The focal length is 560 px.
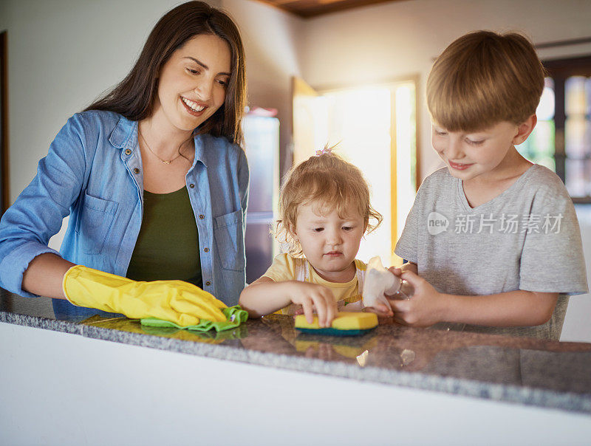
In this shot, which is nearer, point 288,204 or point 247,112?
point 288,204

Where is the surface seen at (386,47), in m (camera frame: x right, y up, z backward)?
(0.79, 1.53, -4.89)

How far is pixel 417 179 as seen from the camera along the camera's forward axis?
4746mm

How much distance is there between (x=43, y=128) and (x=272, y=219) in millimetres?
1826

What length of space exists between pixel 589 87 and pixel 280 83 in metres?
2.44

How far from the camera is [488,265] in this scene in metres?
1.10

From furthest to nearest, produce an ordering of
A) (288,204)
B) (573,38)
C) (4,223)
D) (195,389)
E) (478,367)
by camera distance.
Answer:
(573,38)
(288,204)
(4,223)
(195,389)
(478,367)

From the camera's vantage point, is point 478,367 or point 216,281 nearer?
point 478,367

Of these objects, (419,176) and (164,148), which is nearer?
(164,148)

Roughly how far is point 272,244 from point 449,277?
357cm

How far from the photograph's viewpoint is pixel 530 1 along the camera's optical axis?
4.25 metres

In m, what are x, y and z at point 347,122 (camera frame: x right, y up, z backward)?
(0.49, 0.94, -5.25)

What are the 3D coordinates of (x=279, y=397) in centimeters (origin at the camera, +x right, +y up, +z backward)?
(-2, -22, -71)

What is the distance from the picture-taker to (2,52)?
13.9 feet

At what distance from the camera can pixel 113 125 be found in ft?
4.73

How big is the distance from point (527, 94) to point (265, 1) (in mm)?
4163

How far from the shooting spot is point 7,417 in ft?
3.39

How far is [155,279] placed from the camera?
141cm

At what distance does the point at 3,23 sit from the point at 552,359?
469 cm

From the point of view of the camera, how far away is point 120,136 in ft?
4.71

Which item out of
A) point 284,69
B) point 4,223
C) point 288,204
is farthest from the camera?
point 284,69

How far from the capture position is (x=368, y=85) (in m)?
5.00

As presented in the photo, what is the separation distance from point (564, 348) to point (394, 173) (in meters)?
4.35
